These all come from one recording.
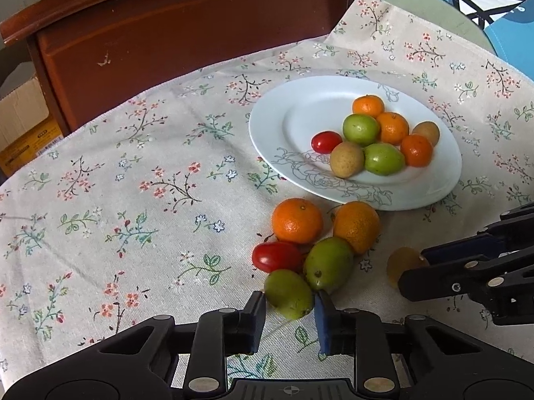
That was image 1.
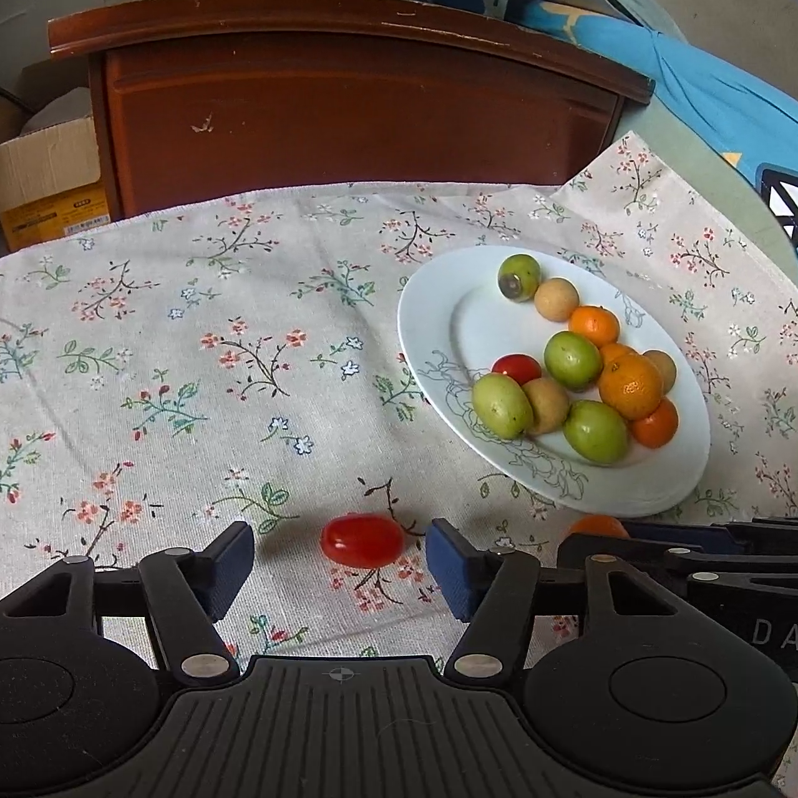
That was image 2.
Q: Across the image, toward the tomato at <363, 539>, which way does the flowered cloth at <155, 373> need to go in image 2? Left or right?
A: right
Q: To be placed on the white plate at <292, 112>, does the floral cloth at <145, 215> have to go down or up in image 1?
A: up
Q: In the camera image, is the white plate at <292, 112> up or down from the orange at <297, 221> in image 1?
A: up
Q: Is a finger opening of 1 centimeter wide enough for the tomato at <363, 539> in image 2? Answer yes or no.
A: No
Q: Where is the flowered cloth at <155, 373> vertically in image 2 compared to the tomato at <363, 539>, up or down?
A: up
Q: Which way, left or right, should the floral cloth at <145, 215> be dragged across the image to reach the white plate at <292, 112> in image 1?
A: right
